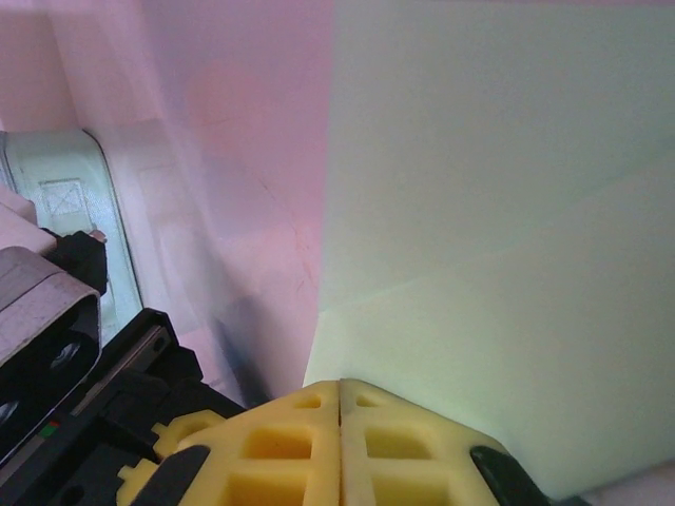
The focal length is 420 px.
Where along the depth axis is the surface at 174,207, counting from the camera? Answer in cm. Just the number.

21

The surface at 240,455 and the surface at 308,218: how much farther off is the second one? Answer in cm. Just the number.

4

Determine whether the surface at 224,41 is located at a distance greater than 5 centimeters from the camera. Answer yes or no.

yes

Guess how far the surface at 501,409 is from the lens. Answer in cm. Just the number.

6

What's the range from the camera to the surface at 267,212? Answer in cm. Just the number.

12

